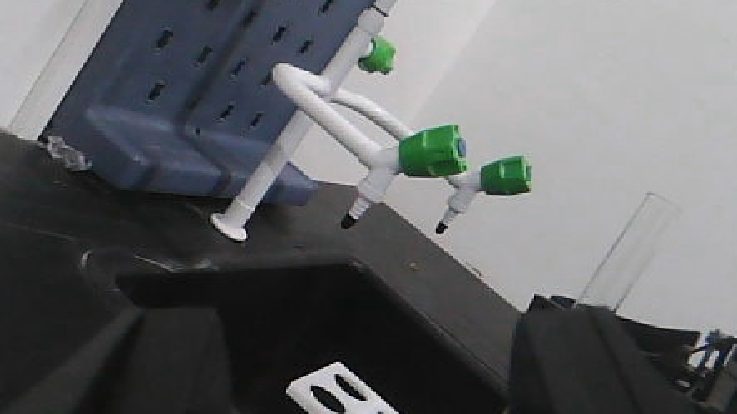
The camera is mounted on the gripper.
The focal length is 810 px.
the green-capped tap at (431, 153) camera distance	66.5 cm.
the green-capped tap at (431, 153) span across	5.4 cm.
